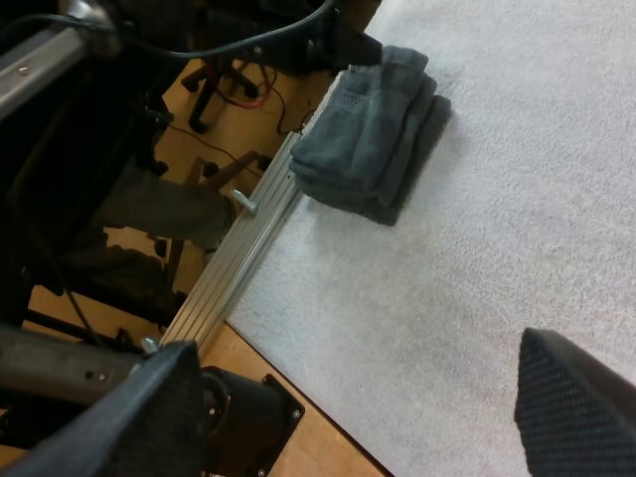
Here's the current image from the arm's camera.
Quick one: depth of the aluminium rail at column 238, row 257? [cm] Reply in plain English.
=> The camera is separated from the aluminium rail at column 238, row 257 by 81.2 cm.
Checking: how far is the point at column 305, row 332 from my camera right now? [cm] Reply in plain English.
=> Seen from the camera, the point at column 305, row 332 lies at a depth of 66.5 cm.
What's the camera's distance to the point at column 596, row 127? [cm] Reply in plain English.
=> From where the picture was taken, the point at column 596, row 127 is about 53.1 cm away.
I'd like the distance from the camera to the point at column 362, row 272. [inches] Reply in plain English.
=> Along the camera's viewing axis, the point at column 362, row 272 is 25.4 in out.
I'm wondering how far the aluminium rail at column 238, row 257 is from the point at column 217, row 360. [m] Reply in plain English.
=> Going straight from the point at column 217, row 360 to the aluminium rail at column 238, row 257 covers 0.141 m.
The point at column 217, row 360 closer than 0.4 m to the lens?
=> Nope.
